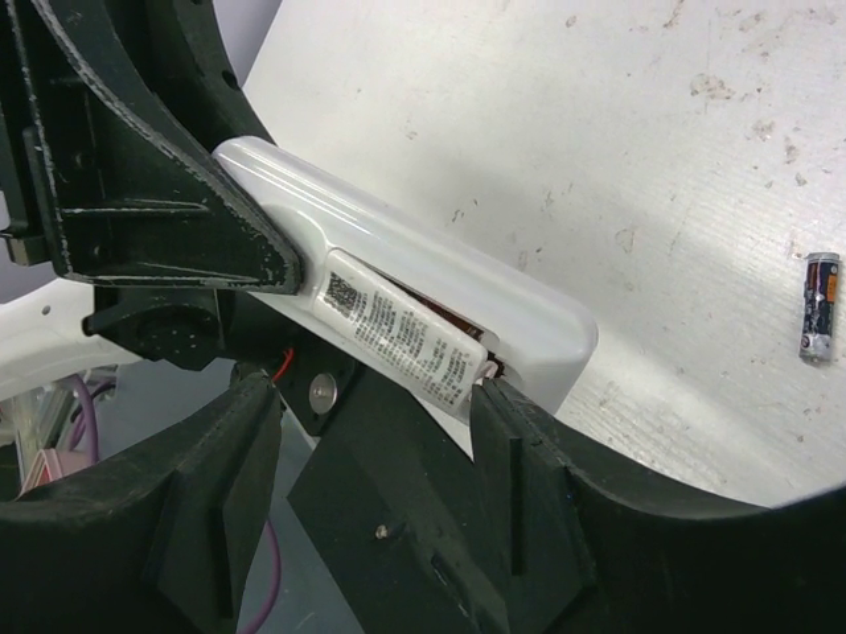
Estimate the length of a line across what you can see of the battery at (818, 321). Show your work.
True size ~ 4.3 cm
Opposite edges: (815, 363), (824, 252)
Size in pixels = sqrt((824 - 815)**2 + (363 - 252)**2) = 111 px
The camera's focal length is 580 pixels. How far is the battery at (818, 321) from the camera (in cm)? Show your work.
Depth = focal length * true size / size in pixels = 580 * 4.3 / 111 = 22.5 cm
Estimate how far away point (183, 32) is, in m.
0.193
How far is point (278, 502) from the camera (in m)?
0.441
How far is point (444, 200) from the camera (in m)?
0.379
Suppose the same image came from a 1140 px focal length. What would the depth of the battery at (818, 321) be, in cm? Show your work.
Depth = focal length * true size / size in pixels = 1140 * 4.3 / 111 = 44.2 cm
